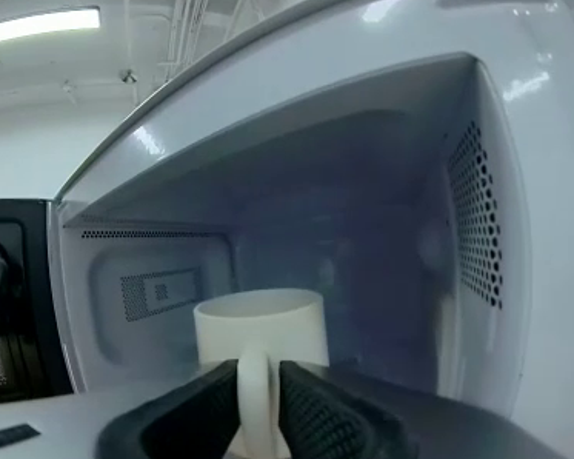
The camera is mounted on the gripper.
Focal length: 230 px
[INFO] straight-line distance the cream cup at (260, 327) to the spot at pixel (70, 133): 3.381m.
[INFO] nearer to lens (the spot at pixel (191, 390) / the spot at pixel (70, 133)): The spot at pixel (191, 390).
[INFO] the spot at pixel (103, 359)-the cream cup at (260, 327) closer to camera: The cream cup at (260, 327).
[INFO] the spot at pixel (111, 162)-the spot at pixel (51, 207) closer to camera: The spot at pixel (111, 162).
